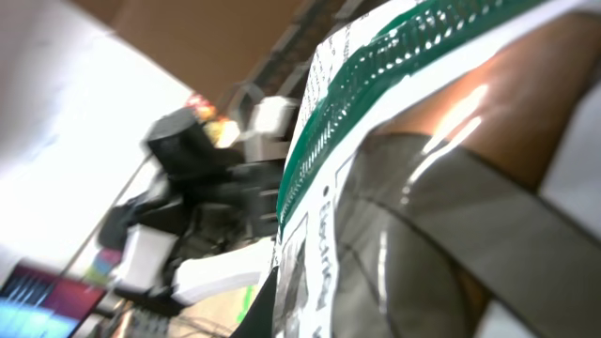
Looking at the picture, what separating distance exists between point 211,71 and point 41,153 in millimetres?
2056

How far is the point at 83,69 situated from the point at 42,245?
4.590 ft

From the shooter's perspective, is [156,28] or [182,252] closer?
[182,252]

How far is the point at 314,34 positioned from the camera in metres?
0.734

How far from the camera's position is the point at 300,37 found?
2.426 feet

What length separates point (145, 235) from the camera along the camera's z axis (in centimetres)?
37.1

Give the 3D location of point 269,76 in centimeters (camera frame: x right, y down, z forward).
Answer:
(-7.4, -23.6, 78.5)

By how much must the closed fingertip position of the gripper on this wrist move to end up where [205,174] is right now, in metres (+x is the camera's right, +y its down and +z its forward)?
(-0.101, -0.028, 0.238)

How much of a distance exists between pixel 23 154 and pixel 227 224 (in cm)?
255.1

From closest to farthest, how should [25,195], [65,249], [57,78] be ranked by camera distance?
[57,78], [25,195], [65,249]

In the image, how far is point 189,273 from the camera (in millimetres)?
403

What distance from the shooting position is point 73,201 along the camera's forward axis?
2.313 meters

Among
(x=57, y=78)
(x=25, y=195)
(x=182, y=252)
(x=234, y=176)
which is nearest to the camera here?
(x=234, y=176)

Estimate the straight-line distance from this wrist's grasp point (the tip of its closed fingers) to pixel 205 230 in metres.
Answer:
0.306

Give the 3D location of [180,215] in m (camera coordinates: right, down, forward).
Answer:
(-0.137, 0.056, 0.356)

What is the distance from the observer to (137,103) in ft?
7.189

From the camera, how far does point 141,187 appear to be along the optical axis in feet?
7.896

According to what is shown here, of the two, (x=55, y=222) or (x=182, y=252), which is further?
(x=55, y=222)

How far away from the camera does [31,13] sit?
6.154 feet

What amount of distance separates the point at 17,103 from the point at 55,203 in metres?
0.746

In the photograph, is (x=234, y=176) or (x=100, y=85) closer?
(x=234, y=176)

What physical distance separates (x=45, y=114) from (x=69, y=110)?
0.153 m

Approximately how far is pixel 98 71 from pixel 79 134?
483 mm

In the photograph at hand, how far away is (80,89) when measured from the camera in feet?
6.837

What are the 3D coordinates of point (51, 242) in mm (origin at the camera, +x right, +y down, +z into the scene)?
(-1921, 582, 2349)

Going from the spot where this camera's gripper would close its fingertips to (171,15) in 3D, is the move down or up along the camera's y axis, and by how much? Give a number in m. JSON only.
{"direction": "up", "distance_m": 0.433}
